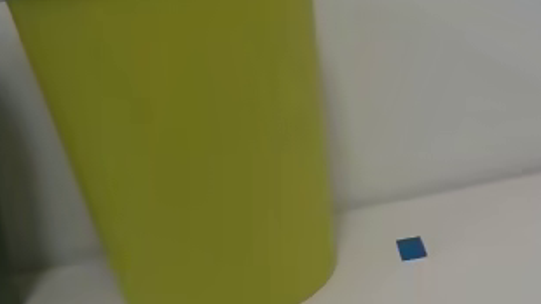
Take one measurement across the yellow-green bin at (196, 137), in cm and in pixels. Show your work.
True size ≈ 17.2 cm
Edges: (70, 168), (326, 124)
Apparent size = √((326 − 70)² + (168 − 124)²) = 260 px
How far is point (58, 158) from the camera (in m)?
0.591
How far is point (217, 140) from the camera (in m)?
0.411
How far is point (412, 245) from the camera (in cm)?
52.7
